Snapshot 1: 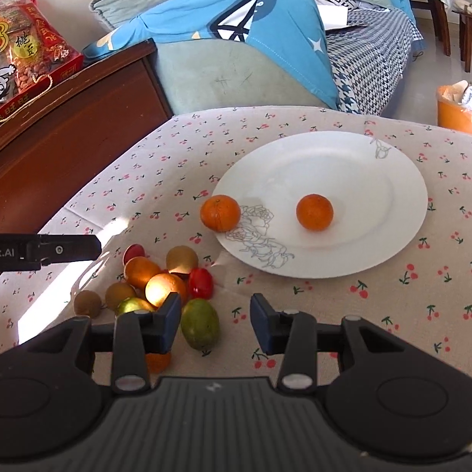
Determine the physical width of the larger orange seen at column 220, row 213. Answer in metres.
0.035 meters

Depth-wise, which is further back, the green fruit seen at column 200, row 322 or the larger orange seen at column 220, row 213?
the larger orange

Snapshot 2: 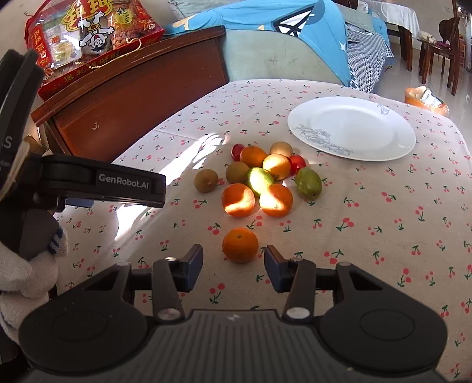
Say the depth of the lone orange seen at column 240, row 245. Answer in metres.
0.175 meters

